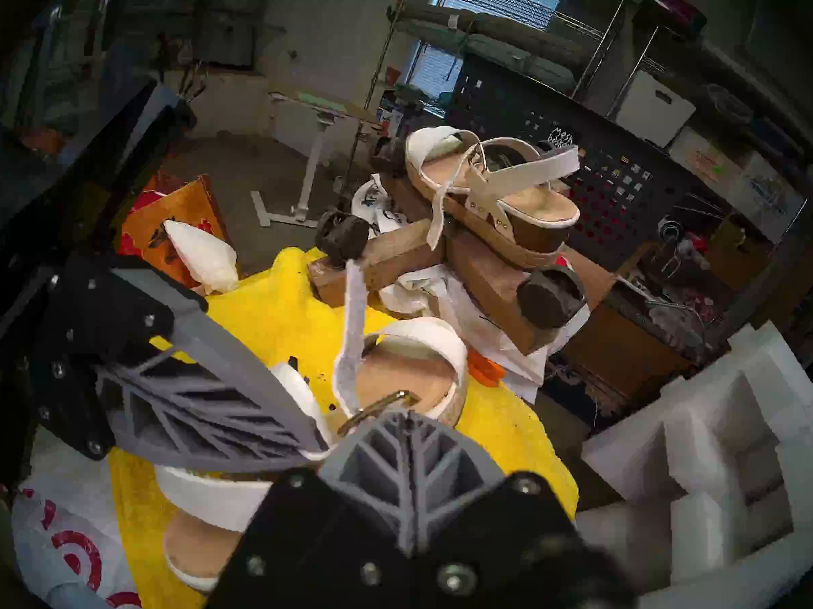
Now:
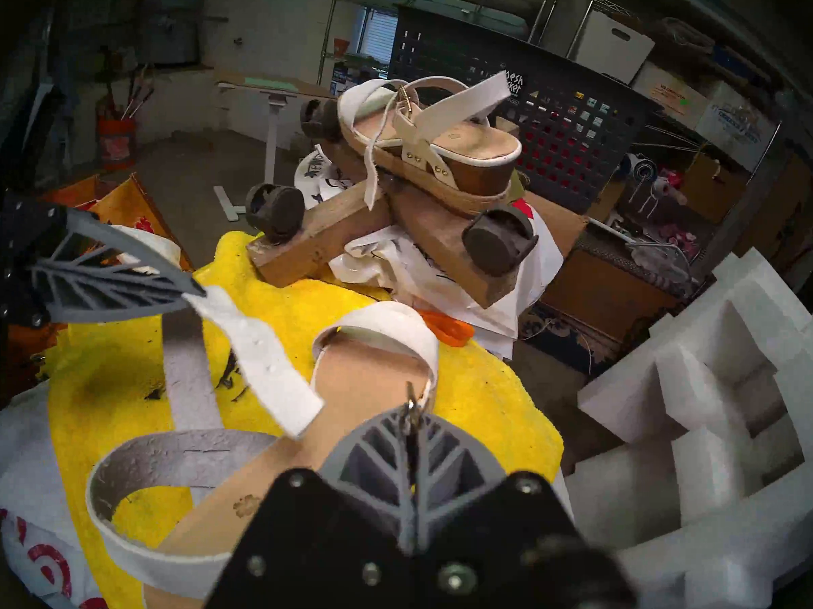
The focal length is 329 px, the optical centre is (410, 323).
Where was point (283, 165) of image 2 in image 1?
[323, 182]
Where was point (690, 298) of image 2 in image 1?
[703, 363]
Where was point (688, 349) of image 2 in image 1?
[696, 414]
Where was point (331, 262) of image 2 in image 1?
[381, 290]
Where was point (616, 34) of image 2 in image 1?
[659, 96]
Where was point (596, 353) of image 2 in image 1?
[603, 406]
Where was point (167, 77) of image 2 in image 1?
[219, 77]
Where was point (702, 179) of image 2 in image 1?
[726, 246]
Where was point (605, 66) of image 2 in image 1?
[646, 129]
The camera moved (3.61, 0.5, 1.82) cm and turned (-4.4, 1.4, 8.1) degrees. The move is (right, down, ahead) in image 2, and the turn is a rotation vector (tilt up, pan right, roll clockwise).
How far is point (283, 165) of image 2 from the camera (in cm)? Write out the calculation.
Same point in image 1: (323, 182)
Lens distortion: small
Without the rotation = (323, 182) rotated by (4.4, -1.4, -8.1) degrees = (289, 165)
Disparity in x = 289 − 283 = 6 px, too small to triangulate
Estimated depth ≈ 246.0 cm
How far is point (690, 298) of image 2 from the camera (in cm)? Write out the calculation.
Same point in image 1: (703, 363)
Lens distortion: too large to triangulate
Estimated depth ≈ 146.4 cm
